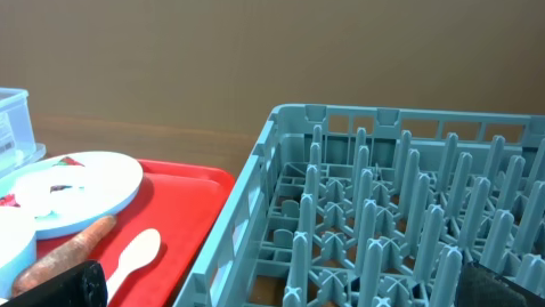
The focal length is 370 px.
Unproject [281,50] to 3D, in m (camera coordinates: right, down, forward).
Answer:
(0.014, -0.166, 0.594)

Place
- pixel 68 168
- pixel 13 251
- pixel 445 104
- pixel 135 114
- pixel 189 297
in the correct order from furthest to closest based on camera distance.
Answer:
pixel 135 114, pixel 445 104, pixel 68 168, pixel 13 251, pixel 189 297

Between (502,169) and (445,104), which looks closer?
(502,169)

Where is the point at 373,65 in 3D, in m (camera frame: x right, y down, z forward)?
(0.158, -0.137, 0.570)

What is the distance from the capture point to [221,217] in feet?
0.897

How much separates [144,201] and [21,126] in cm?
24.9

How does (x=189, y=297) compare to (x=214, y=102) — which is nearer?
(x=189, y=297)

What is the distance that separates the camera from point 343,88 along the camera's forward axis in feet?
1.954

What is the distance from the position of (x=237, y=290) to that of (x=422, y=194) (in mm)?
190

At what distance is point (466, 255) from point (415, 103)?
288 mm

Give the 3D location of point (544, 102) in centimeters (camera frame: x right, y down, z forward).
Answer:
(40.5, -7.6, 53.5)

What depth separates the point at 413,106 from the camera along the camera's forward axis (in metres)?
0.582

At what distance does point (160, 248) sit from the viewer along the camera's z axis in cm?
38.9

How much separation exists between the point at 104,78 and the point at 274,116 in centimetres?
39.9

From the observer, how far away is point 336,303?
315 mm

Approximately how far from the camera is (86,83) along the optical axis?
2.334 ft

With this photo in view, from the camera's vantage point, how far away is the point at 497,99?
549 millimetres

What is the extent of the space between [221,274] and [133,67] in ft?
1.710

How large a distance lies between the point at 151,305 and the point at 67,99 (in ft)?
1.860

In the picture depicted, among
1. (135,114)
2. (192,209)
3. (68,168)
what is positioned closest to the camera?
(192,209)

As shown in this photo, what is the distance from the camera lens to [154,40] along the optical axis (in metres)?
0.638

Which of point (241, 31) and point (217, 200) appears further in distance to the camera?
point (241, 31)

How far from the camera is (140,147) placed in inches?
24.43
